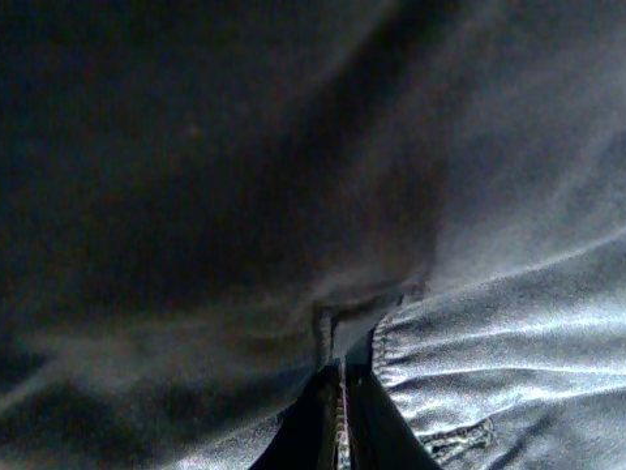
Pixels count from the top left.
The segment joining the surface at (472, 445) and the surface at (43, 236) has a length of 12.9 cm.
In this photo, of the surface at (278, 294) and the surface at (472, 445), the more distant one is the surface at (472, 445).
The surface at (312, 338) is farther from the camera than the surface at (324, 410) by 2.8 cm.
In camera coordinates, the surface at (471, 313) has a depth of 10.3 cm.
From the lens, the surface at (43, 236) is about 8.4 cm away.
